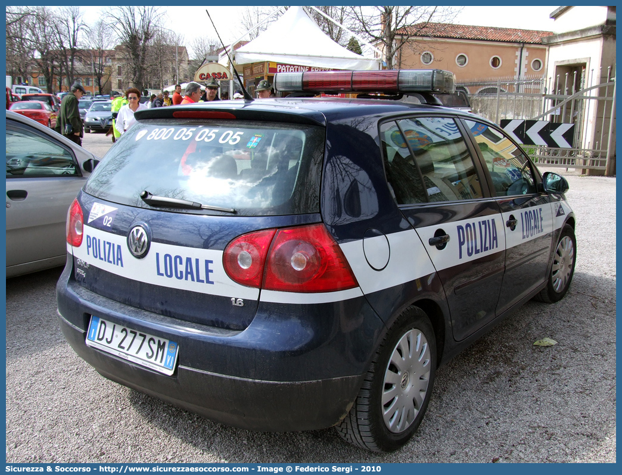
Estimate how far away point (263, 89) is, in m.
8.48
